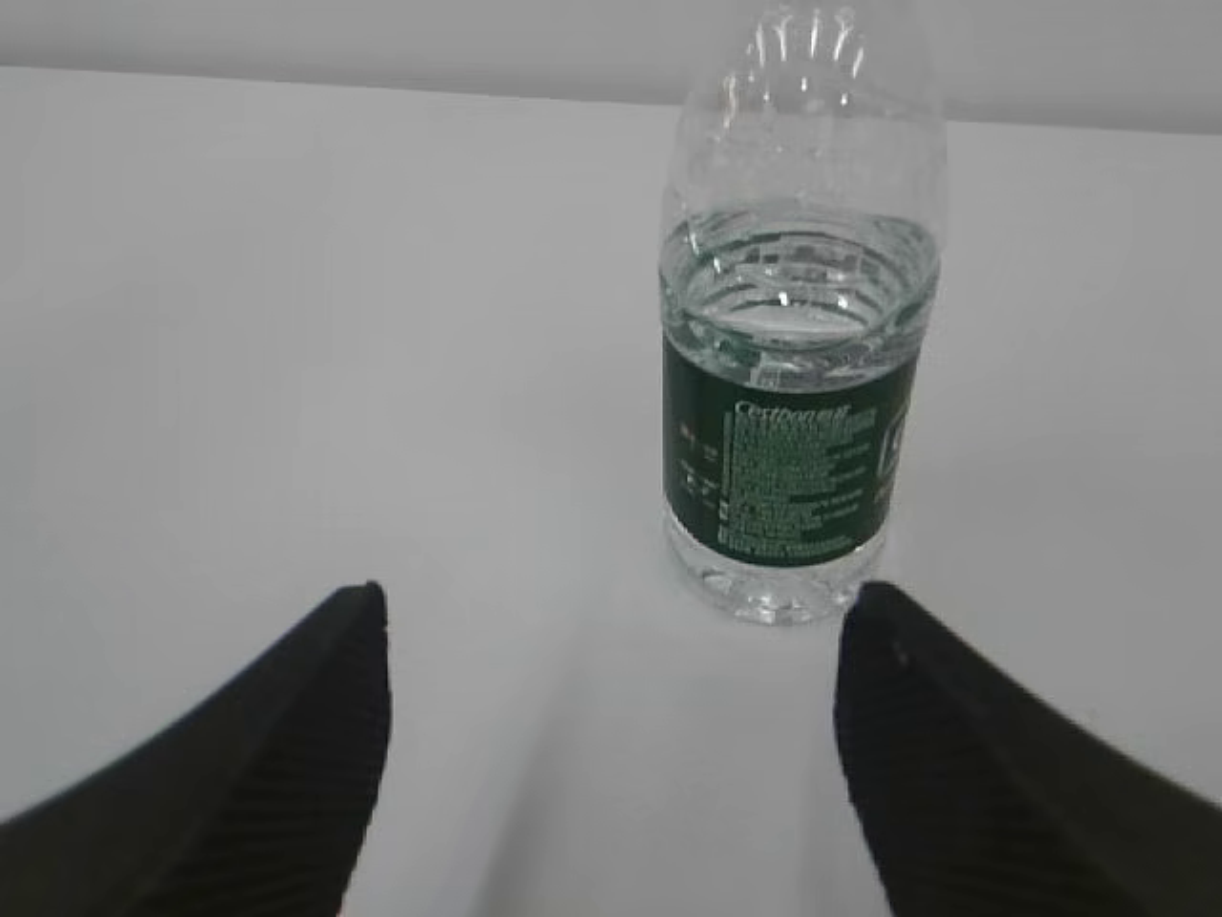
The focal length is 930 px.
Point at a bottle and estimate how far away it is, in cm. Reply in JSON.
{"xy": [760, 256], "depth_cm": 18.9}
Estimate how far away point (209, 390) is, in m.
0.330
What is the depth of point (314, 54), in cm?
55.0
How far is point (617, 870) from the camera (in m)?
0.197
